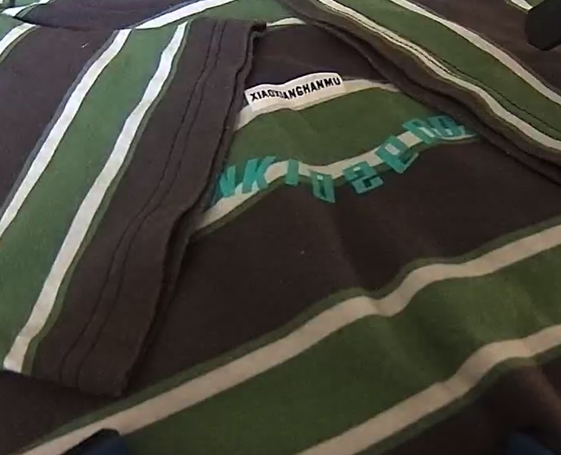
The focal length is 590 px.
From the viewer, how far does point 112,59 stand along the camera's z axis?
23.0 centimetres

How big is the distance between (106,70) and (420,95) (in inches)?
4.90

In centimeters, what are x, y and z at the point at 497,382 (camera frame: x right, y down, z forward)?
(5.7, 4.0, 14.1)

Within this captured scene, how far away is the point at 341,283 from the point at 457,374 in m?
0.041

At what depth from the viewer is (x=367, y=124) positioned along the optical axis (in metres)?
0.200

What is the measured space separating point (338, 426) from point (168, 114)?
12.5 centimetres

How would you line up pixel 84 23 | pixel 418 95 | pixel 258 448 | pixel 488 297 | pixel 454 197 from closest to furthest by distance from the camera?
pixel 258 448 < pixel 488 297 < pixel 454 197 < pixel 418 95 < pixel 84 23

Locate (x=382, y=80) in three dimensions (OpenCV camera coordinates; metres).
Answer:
(0.037, -0.056, 0.213)

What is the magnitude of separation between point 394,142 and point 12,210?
134 mm

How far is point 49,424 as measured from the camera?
0.469ft

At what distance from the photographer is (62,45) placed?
238mm

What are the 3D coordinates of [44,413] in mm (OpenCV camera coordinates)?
(-65, 49, 145)

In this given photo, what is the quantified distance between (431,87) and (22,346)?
16.5 centimetres

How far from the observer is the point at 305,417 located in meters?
0.139

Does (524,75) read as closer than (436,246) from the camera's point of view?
No

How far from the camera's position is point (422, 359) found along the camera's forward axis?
5.80 inches

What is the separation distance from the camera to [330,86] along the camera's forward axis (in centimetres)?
20.9

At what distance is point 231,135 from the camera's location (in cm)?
19.7

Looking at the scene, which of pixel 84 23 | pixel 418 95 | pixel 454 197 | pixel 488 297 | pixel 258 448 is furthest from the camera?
pixel 84 23

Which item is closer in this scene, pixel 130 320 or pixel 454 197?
pixel 130 320

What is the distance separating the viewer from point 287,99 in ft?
0.671

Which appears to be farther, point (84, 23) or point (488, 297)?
point (84, 23)

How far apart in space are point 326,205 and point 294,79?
2.30 inches
